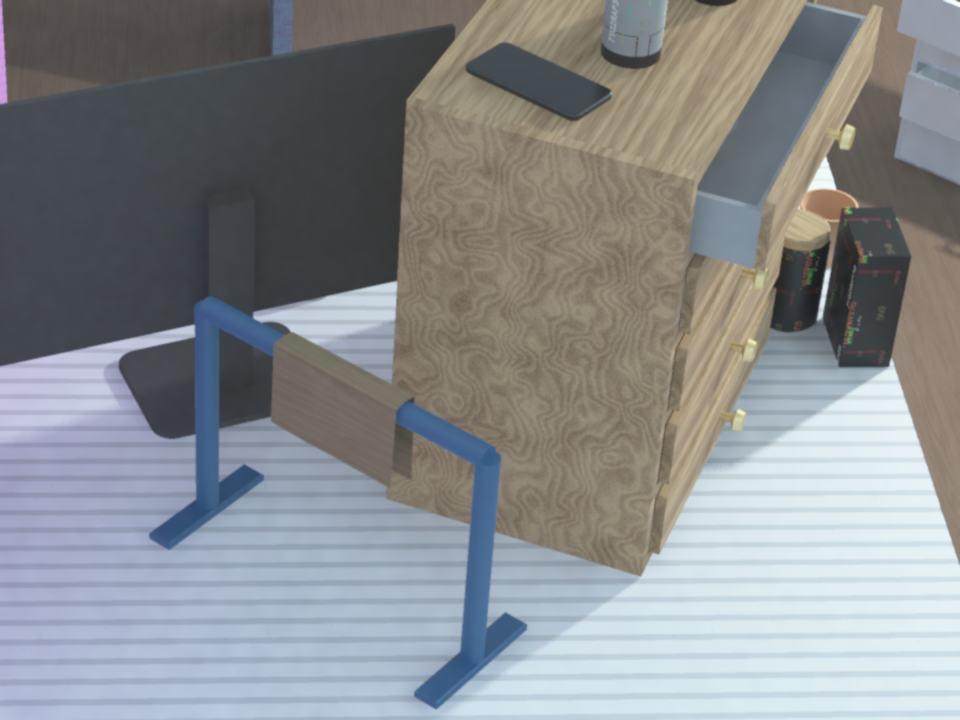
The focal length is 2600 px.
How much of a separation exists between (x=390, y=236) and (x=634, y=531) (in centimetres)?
49.7

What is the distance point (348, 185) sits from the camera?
3042 millimetres

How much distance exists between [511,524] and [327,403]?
338mm

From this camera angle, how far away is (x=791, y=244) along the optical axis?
10.534ft

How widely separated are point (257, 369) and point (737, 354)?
57.9cm

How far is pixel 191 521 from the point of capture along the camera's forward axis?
2.923 metres

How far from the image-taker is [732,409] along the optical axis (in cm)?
312.9

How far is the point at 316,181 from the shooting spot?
301.9 centimetres

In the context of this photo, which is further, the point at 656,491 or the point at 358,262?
the point at 358,262

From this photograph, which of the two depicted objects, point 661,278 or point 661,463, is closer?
point 661,278

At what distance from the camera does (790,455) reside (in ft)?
10.170

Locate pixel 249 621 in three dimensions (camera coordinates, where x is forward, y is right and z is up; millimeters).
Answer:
(2818, -250, -283)

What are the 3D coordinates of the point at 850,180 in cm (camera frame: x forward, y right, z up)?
(498.3, 70.9, 34.4)

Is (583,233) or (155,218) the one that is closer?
(583,233)

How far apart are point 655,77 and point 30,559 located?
866 mm

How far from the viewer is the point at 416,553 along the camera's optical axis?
2.922 m

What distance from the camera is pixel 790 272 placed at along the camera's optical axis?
3231mm
